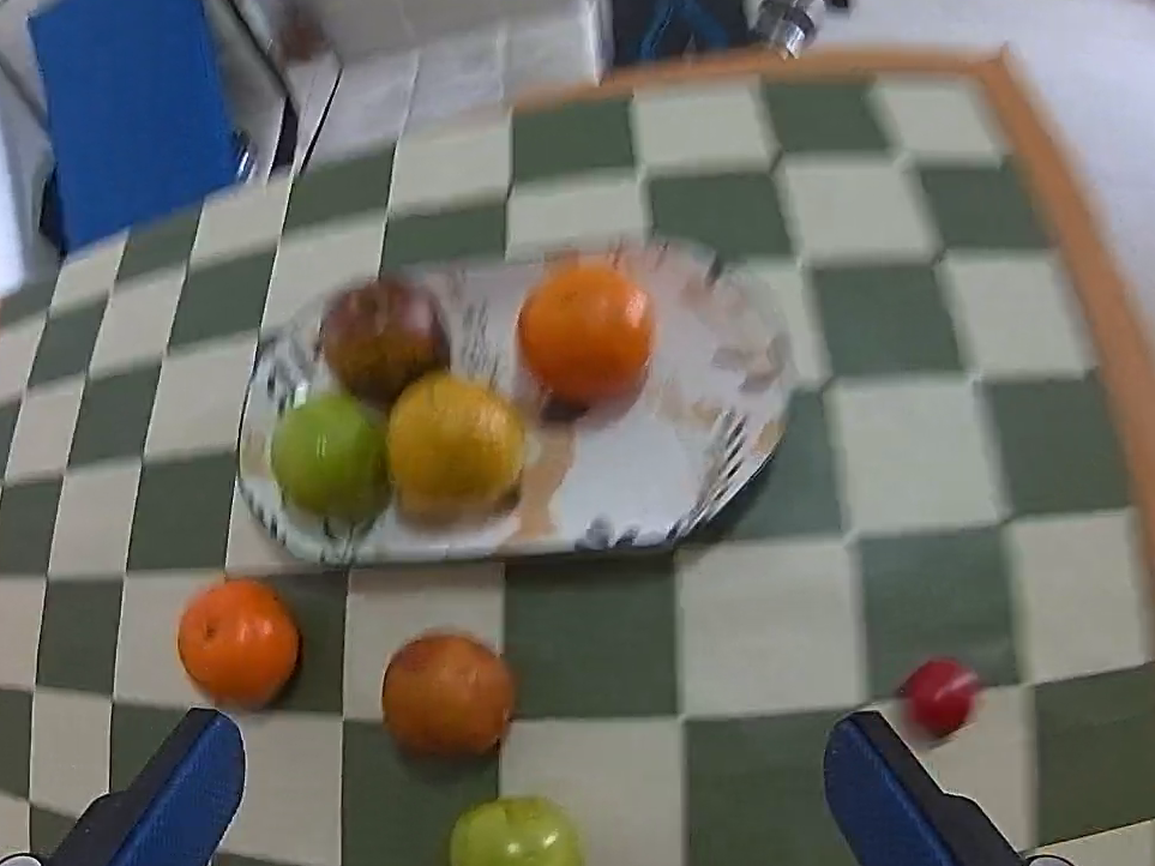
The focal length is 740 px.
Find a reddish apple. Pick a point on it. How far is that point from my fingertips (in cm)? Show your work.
Where the fingertips would meet: pixel (536, 712), depth ≈ 12.9 cm
Reddish apple: pixel (447, 693), depth ≈ 28.5 cm
Ahead = object depth − fingertip depth = 28.5 − 12.9 = 15.6 cm
Right of the fingertips ≈ -3.4 cm
Down from the fingertips ≈ 3.7 cm
Distance = √(ahead² + right² + down²) = √(15.6² + (-3.4)² + 3.7²) = 16.4 cm
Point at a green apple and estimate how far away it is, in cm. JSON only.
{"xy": [516, 865], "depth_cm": 25.7}
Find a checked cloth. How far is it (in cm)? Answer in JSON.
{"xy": [597, 607], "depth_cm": 33.4}
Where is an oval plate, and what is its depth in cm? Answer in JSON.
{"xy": [693, 463], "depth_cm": 33.4}
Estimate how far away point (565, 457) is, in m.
0.352
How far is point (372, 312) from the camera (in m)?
0.337
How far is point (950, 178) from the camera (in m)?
0.358
